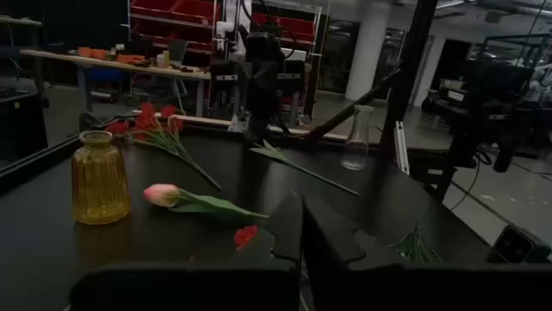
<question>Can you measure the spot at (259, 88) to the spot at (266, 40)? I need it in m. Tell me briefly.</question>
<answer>0.11 m or so.</answer>
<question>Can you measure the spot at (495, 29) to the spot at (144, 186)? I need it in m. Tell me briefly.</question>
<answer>6.93 m or so.</answer>
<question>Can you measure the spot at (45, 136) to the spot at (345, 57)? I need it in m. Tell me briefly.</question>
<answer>4.98 m or so.</answer>
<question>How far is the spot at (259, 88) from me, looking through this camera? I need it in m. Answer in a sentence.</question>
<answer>I'd estimate 0.54 m.</answer>
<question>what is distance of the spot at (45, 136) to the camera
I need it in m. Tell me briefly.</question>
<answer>Maybe 2.37 m.</answer>
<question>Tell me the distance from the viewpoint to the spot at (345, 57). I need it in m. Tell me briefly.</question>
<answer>Estimated at 5.57 m.</answer>
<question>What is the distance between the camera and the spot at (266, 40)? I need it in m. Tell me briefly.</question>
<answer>Estimated at 0.56 m.</answer>
